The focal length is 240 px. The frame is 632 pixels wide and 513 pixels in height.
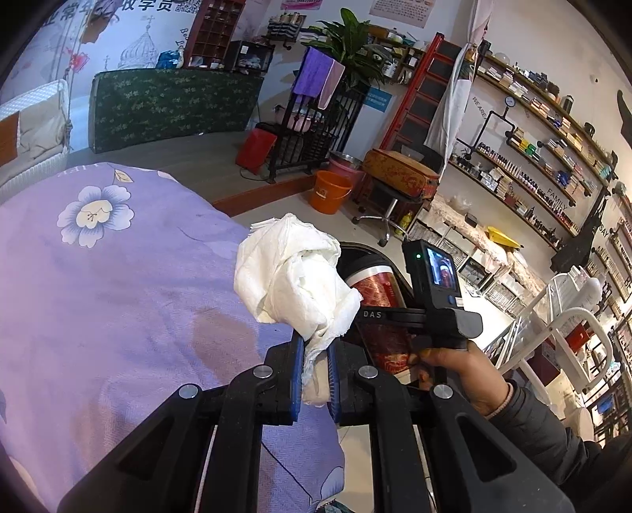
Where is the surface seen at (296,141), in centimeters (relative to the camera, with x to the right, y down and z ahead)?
(-16.7, -98.5, 175.0)

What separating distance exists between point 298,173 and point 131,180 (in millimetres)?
1738

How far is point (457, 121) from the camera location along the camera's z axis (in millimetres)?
1416

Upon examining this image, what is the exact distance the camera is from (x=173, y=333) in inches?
6.84

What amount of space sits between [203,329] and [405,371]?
0.205 m

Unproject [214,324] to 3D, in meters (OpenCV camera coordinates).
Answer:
(-0.091, 0.052, 0.197)

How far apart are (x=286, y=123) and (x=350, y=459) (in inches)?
69.51

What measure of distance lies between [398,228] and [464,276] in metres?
0.744

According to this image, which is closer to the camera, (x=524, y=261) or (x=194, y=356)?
(x=194, y=356)

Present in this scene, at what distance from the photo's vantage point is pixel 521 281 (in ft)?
4.938

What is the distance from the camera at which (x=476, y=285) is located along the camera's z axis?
180.1 cm

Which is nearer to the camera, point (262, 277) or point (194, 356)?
point (262, 277)

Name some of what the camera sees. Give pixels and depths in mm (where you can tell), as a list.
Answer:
- red paper cup (379, 289)
- crumpled white tissue (292, 276): 105 mm
- purple flowered cloth (118, 284): 188 mm

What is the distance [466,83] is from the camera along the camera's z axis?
1.215 metres

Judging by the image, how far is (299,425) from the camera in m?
0.164

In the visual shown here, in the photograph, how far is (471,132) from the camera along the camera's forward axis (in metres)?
1.562

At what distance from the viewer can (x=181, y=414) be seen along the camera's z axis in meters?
0.051
